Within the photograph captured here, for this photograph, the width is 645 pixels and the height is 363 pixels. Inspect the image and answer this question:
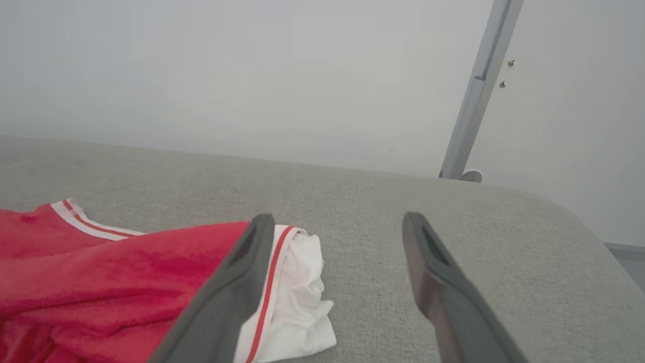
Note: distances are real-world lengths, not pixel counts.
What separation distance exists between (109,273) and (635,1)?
30.66 inches

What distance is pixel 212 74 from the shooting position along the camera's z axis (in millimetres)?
531

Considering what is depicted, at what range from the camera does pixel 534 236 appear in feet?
1.154

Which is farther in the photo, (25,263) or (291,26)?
(291,26)

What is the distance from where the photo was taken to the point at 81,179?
0.360 metres

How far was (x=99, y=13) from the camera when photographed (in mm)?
480

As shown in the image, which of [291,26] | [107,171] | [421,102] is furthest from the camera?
[421,102]

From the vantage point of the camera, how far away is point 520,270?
0.999 feet

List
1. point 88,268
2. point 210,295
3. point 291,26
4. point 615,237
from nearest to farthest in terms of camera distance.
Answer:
point 210,295 < point 88,268 < point 291,26 < point 615,237

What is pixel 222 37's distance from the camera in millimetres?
494

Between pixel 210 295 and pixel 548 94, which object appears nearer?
pixel 210 295

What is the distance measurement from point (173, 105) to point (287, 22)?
25.6cm

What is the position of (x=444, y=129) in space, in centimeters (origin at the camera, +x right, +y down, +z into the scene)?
(22.1, -9.4, 57.1)

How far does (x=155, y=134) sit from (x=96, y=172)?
0.245 metres

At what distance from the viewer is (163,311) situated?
194mm

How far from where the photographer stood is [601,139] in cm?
62.2

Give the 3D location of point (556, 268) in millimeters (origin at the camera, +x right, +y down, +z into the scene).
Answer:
(235, 88, 313)

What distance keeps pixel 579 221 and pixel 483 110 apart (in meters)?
0.278

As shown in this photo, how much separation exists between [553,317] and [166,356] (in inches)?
12.25

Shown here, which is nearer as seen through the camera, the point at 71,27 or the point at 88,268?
the point at 88,268

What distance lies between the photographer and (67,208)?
29.7 centimetres

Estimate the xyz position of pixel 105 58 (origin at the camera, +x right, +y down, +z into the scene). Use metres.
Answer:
(-0.362, -0.205, 0.522)

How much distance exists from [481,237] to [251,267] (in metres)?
0.315
